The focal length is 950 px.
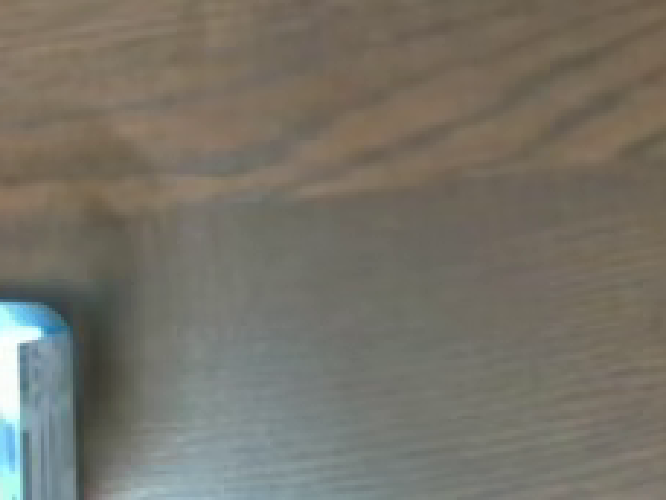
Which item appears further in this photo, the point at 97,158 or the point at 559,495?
the point at 97,158

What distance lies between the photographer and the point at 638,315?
1.258 ft

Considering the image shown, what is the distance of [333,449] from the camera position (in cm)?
39.8

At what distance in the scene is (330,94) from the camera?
0.403m

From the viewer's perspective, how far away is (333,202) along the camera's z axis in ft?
1.316

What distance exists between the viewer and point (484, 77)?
0.394 m

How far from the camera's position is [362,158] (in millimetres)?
400

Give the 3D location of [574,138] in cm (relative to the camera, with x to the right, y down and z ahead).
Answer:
(10.1, -4.7, 38.9)

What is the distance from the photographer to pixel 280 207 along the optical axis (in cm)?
40.4

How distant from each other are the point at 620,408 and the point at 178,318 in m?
0.187

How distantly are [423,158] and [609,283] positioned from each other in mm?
92

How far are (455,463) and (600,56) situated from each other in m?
0.179

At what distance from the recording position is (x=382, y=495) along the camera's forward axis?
395 mm

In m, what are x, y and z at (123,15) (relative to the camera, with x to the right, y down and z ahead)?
(-0.093, -0.104, 0.416)

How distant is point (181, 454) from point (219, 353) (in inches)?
1.80

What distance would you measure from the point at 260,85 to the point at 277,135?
2.3cm

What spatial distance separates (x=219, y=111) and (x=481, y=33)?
0.385ft

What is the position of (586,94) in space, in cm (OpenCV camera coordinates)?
(10.6, -6.5, 38.9)

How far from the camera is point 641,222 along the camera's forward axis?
38.4 centimetres
